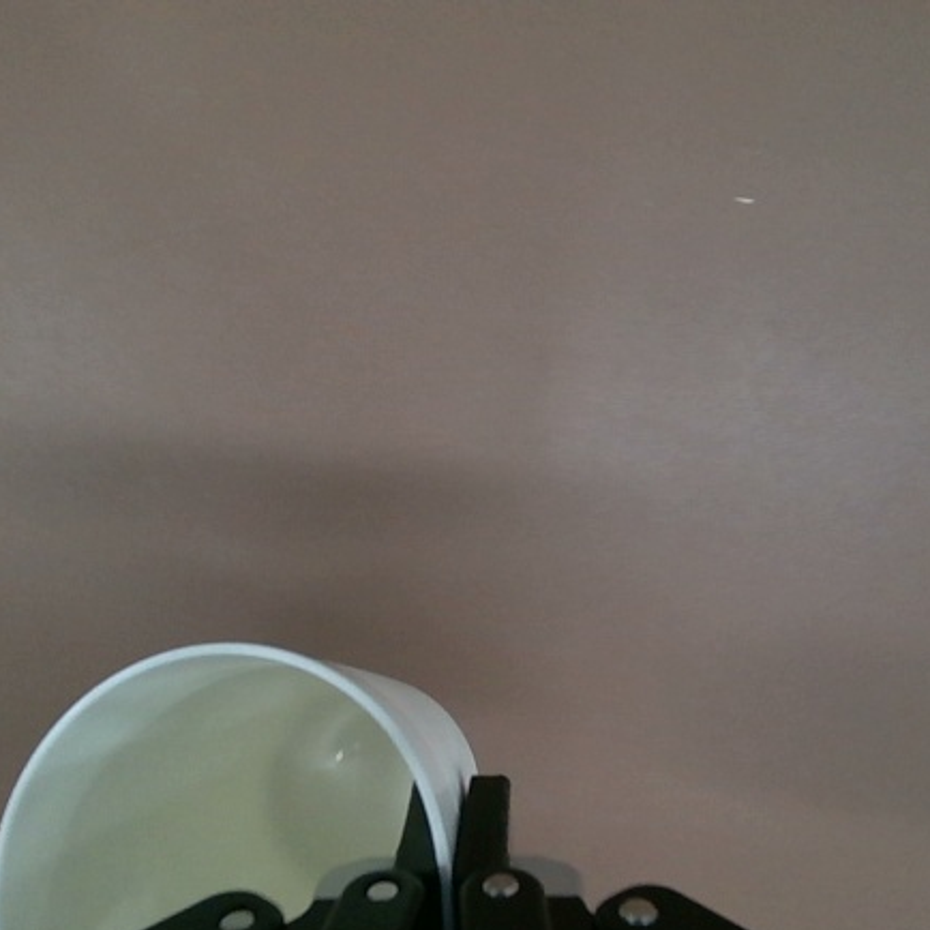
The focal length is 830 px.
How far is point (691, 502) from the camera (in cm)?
35.9
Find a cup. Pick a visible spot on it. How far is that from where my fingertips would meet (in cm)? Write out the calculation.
Where the fingertips would meet: at (460, 819), depth ≈ 16.4 cm
Cup: at (221, 766), depth ≈ 19.1 cm
Forward = object depth − fingertip depth = 19.1 − 16.4 = 2.7 cm
Right of the fingertips ≈ -5.7 cm
Down from the fingertips ≈ -0.2 cm
Straight-line distance = √(forward² + right² + down²) = √(2.7² + (-5.7)² + (-0.2)²) = 6.3 cm
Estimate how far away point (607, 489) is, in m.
0.360
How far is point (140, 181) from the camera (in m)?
0.357
